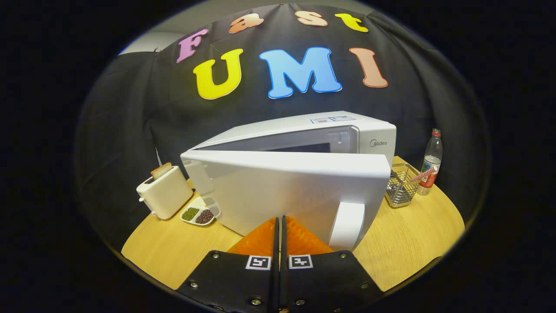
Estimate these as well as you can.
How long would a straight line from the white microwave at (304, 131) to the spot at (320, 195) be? approximately 113mm
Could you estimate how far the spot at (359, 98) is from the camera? approximately 536mm
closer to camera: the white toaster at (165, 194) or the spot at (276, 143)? the spot at (276, 143)
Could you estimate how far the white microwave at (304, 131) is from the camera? approximately 193mm
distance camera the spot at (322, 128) approximately 190mm
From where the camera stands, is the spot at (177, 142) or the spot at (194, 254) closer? the spot at (194, 254)
